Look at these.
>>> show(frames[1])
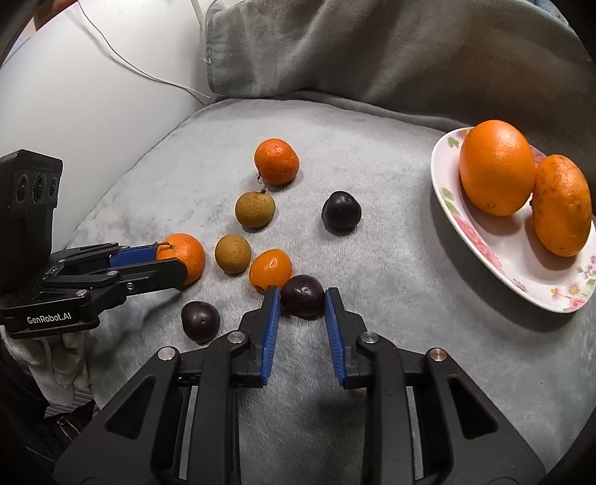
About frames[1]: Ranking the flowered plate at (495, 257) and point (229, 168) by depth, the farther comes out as point (229, 168).
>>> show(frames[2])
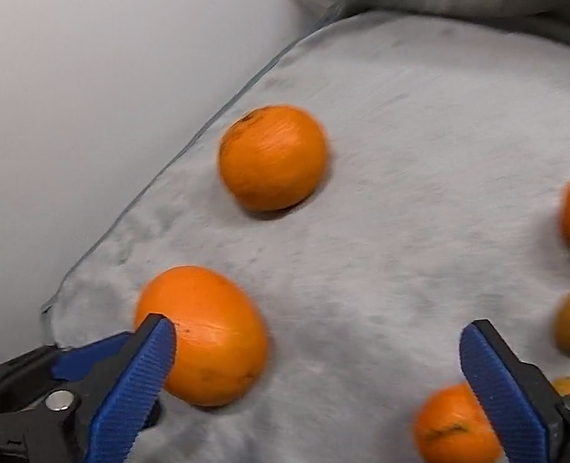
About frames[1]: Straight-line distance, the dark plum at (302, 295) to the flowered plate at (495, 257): 116 millimetres.
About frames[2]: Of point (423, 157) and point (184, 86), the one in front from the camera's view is point (423, 157).
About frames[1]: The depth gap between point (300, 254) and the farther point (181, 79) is 179 millimetres.
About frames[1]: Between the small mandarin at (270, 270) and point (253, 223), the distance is 48 millimetres.
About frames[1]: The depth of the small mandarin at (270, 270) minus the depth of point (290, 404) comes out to 37 millimetres.
